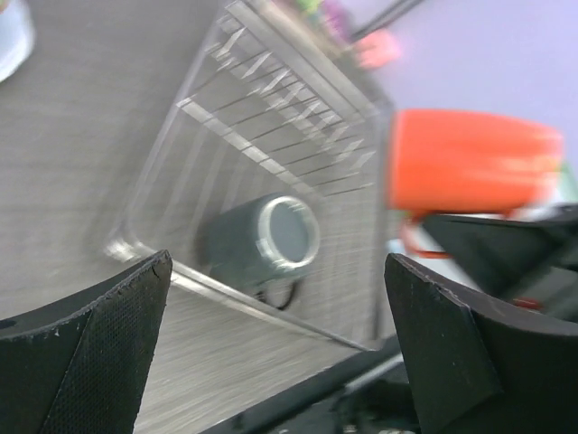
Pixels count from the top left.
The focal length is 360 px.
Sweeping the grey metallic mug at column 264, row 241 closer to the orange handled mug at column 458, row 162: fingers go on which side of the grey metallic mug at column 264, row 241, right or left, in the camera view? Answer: Left
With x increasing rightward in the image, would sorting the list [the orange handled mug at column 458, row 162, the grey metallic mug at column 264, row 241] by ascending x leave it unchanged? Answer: No
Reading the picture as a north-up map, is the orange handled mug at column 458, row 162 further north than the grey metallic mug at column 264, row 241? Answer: Yes
